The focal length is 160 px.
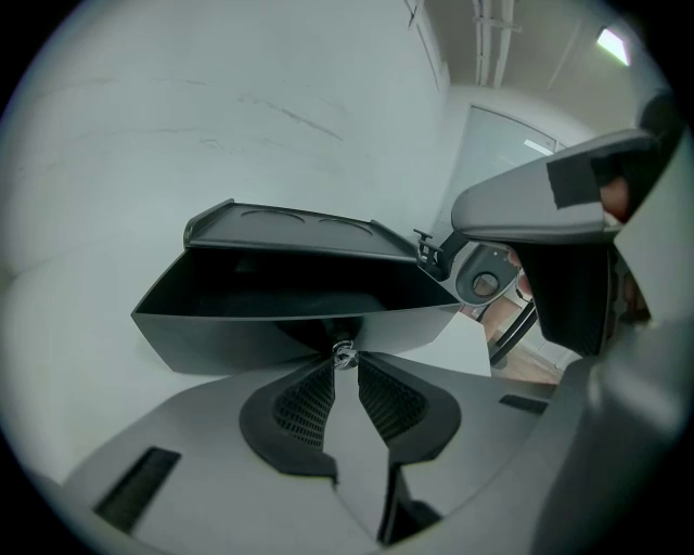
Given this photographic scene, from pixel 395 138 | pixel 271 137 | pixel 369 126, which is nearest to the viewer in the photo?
pixel 271 137

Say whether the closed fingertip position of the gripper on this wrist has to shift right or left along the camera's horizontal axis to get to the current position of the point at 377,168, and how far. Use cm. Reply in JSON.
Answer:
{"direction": "right", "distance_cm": 17.8}

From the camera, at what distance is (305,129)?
0.388 meters

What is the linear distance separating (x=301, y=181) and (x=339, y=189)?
0.219m

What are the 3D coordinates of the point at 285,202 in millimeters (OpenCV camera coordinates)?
(-190, -234, 485)

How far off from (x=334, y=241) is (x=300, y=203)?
452 mm

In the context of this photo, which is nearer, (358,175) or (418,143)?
(358,175)

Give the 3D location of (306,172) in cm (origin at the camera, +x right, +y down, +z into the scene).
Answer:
(-12.8, -34.0, 48.6)

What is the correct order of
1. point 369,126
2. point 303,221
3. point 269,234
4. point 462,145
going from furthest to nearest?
point 462,145
point 369,126
point 303,221
point 269,234

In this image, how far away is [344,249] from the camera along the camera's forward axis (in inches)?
6.13

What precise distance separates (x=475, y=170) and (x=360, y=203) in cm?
167.1

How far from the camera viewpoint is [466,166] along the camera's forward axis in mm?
1398

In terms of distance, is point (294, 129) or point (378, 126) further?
point (378, 126)

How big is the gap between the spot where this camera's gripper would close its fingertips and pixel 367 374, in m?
0.021

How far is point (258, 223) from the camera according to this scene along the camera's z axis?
159 millimetres

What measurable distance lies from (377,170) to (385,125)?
252 millimetres

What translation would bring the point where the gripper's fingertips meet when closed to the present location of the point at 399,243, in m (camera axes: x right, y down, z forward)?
(0.065, -0.095, 0.100)

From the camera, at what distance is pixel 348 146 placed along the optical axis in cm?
56.4

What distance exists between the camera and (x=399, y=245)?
0.679 feet

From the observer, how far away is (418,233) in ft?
6.404

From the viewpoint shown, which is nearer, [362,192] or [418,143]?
[362,192]

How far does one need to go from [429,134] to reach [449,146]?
0.418 m

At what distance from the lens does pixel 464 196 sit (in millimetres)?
68

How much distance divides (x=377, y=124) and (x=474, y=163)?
1.585 meters

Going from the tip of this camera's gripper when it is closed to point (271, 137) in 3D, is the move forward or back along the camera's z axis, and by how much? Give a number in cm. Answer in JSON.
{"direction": "forward", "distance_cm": 22.1}

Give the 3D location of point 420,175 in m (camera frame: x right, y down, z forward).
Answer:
(0.804, -1.067, 1.500)

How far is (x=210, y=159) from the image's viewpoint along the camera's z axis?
0.252m
